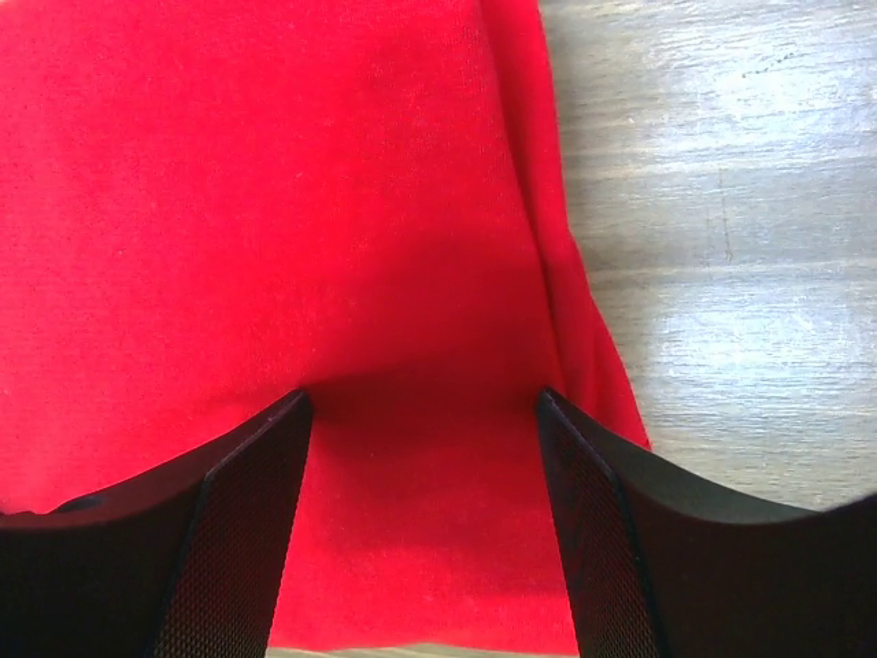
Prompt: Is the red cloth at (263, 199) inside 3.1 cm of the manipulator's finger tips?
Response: No

